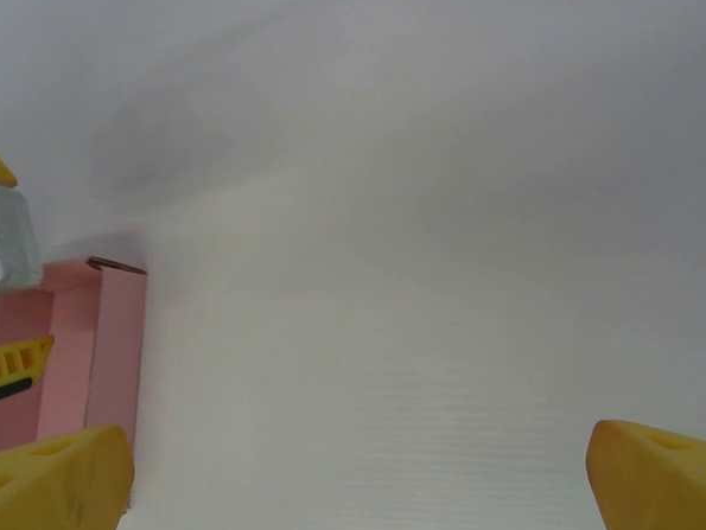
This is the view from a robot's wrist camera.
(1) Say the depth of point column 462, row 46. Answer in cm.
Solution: Looks like 23.6 centimetres.
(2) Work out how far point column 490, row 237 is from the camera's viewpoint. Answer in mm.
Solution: I'd say 212 millimetres.
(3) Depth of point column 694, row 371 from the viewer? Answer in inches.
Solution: Estimated at 6.6 inches.
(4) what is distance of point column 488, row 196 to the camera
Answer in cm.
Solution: Roughly 21.6 centimetres from the viewpoint.
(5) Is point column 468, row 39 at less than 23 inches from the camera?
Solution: yep
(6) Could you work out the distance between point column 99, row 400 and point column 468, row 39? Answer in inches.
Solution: Close to 11.1 inches.
